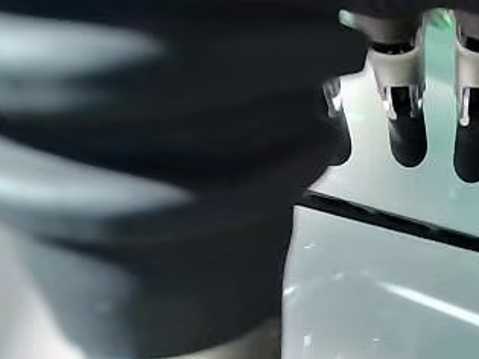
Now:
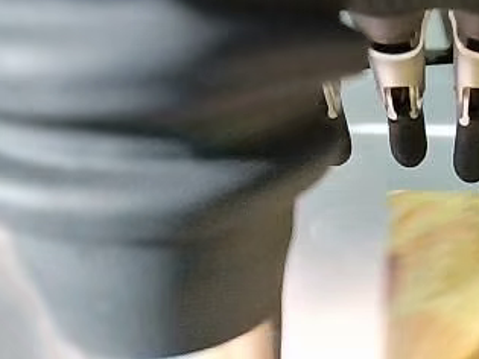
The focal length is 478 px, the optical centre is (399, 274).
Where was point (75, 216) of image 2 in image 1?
on the gripper
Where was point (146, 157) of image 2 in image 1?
moved
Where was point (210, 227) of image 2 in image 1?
on the gripper
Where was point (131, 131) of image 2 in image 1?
on the gripper
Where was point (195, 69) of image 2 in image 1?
on the gripper
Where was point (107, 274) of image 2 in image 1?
on the gripper
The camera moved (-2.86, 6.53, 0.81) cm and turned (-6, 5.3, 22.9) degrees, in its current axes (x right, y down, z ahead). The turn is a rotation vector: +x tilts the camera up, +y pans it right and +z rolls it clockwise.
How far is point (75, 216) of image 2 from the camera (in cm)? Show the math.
Same point in image 1: it moves with the camera, so can't triangulate
Depth by eye ≈ 5.2 cm
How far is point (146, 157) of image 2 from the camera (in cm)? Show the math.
Same point in image 1: it moved, so can't triangulate
Depth by eye ≈ 5.1 cm
